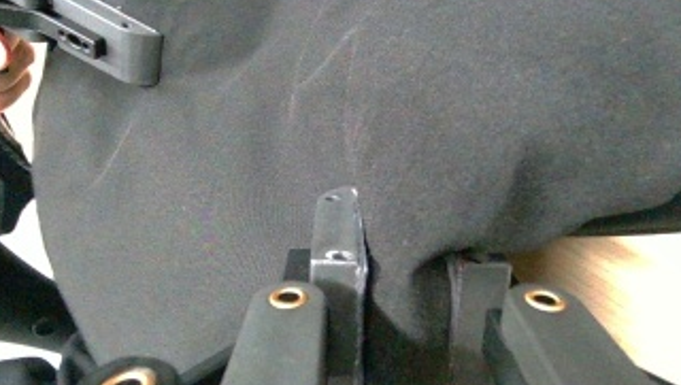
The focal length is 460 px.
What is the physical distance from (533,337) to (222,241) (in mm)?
121

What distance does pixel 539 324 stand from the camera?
0.205 ft

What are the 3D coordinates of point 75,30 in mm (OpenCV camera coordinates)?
(-100, -61, 174)

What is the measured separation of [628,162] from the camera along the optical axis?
0.245 ft

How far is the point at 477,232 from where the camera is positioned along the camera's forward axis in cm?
7.6

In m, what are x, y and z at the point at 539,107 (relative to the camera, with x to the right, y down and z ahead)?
(0.031, -0.013, 0.072)

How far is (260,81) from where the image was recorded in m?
0.170

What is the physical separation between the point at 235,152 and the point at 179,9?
0.077m

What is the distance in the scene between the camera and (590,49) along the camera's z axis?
2.93 inches

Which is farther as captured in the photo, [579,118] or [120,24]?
[120,24]

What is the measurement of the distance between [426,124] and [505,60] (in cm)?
1.7

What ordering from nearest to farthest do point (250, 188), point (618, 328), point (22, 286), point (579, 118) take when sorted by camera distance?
point (579, 118)
point (618, 328)
point (250, 188)
point (22, 286)

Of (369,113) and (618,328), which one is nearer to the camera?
(369,113)

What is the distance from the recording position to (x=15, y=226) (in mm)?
1227

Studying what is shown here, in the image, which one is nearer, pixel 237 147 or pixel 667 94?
pixel 667 94

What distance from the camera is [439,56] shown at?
8.4 centimetres

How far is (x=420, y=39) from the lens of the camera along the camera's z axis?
8.8 cm

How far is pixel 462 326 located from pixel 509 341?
0.011 meters

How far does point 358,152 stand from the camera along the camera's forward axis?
9.3cm

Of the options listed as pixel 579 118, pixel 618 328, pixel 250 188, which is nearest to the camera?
pixel 579 118

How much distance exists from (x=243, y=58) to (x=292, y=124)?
44 millimetres

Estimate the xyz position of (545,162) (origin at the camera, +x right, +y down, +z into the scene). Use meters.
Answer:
(0.033, -0.005, 0.073)

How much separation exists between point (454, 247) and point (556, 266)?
0.069 m
